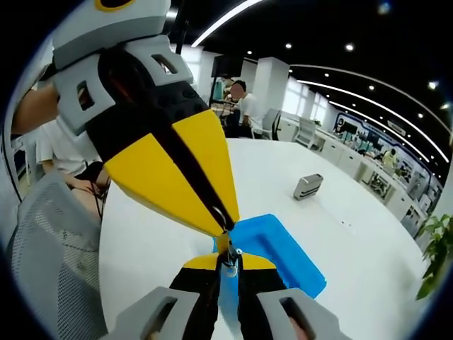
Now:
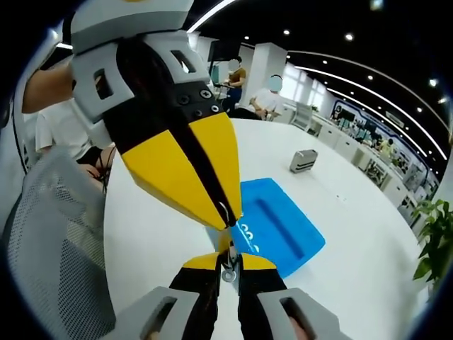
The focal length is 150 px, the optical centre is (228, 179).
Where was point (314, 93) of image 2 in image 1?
[317, 107]
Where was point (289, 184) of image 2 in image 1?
[292, 215]
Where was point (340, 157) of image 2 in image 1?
[344, 176]
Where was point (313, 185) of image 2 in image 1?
[317, 212]
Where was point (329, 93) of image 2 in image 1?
[331, 106]
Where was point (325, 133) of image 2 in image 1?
[329, 148]
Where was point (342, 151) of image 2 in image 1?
[346, 167]
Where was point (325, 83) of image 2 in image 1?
[328, 96]
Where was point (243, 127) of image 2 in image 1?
[243, 148]
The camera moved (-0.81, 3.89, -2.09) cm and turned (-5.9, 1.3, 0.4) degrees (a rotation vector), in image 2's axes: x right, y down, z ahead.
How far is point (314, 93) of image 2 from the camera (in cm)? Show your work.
In image 1: (317, 107)
Lens distortion: too large to triangulate
Depth ~ 434.8 cm
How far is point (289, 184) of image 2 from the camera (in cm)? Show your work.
In image 1: (292, 215)
Lens distortion: too large to triangulate
Depth ~ 38.5 cm
